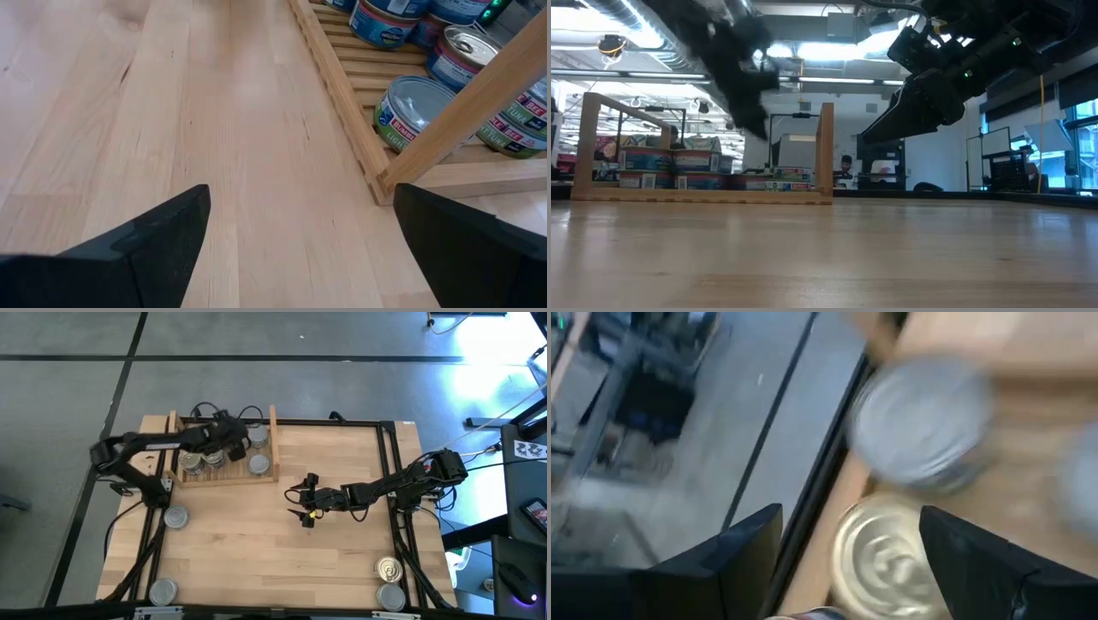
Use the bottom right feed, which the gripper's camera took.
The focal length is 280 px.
1. In the wrist camera image, does the gripper need to move up or down to point straight at the grey-topped can at (922, 423)?
Up.
2. Side of the grey-topped can at (922, 423) with respect to the end effector: left or right?
Right.
